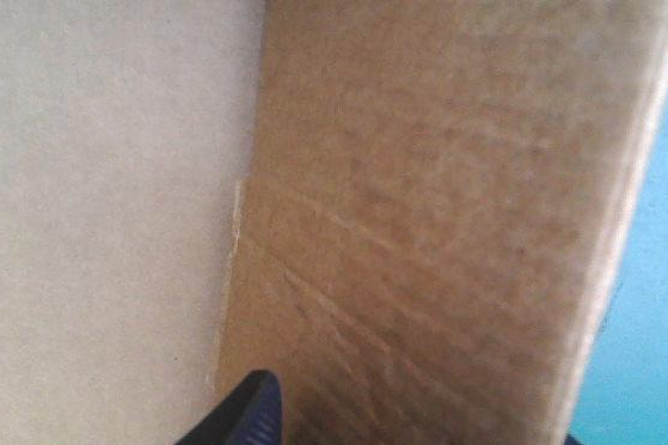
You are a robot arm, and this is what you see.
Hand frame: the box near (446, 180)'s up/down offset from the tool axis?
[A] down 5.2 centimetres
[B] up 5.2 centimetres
[B]
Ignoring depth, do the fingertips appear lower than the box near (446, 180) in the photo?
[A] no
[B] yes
[B]
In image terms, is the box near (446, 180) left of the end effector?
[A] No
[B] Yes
[A]
